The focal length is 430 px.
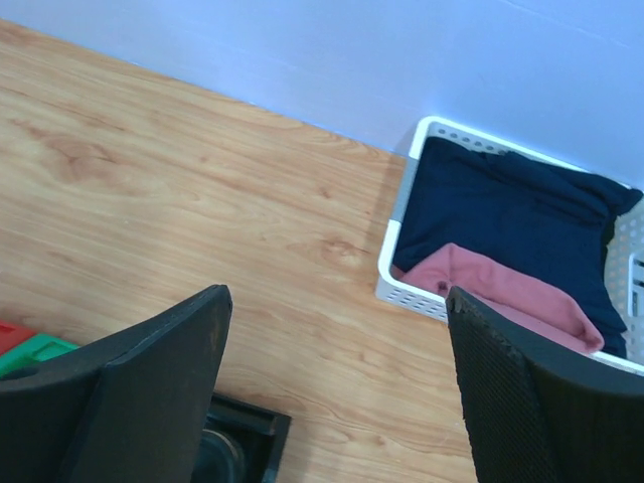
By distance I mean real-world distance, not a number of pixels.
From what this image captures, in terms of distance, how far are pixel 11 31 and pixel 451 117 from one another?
0.556 metres

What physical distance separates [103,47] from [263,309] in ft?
1.287

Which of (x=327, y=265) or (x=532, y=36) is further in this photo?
(x=327, y=265)

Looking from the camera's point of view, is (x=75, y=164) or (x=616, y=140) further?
(x=75, y=164)

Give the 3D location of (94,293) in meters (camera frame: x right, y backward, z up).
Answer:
(-0.230, -0.453, -0.052)

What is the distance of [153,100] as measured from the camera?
54.9cm

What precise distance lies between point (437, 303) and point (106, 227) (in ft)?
1.173

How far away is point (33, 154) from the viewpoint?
19.86 inches

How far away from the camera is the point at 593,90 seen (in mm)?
388

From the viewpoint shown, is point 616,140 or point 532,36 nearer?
point 532,36

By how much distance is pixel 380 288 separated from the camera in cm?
44.6

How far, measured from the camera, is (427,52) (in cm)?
41.3

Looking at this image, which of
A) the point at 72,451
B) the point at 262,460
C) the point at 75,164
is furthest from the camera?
the point at 75,164

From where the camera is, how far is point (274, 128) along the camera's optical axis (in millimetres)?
552

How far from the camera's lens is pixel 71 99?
1.762 ft

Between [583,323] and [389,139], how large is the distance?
30.1 centimetres

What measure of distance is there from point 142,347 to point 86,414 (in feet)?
0.066

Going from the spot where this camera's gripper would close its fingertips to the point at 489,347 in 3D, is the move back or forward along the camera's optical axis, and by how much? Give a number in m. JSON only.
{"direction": "back", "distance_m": 0.054}

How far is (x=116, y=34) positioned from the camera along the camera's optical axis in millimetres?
532

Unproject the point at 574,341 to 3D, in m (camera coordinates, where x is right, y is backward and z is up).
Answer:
(0.235, -0.386, -0.093)

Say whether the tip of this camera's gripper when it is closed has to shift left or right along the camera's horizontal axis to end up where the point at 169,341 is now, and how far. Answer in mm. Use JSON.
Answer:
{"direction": "left", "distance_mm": 41}

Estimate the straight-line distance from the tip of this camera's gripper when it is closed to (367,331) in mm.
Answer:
329

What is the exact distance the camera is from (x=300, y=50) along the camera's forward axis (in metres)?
0.463

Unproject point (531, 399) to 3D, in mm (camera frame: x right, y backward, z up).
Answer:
(36, -72, -27)

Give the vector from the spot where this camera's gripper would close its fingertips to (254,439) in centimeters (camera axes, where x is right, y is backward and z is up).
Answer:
(-6.2, -22.8, -15.2)

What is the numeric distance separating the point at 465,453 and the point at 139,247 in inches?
15.80

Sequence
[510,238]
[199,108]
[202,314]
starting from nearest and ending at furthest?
1. [202,314]
2. [510,238]
3. [199,108]
